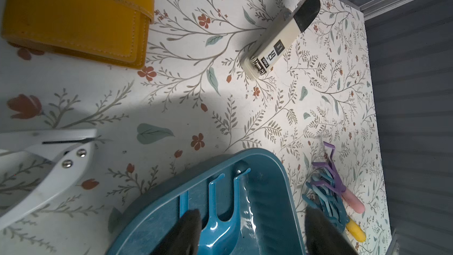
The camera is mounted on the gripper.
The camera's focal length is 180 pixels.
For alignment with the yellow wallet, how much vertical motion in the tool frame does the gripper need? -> Up 96 mm
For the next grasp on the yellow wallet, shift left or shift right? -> Left
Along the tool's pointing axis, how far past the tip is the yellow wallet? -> 84 mm
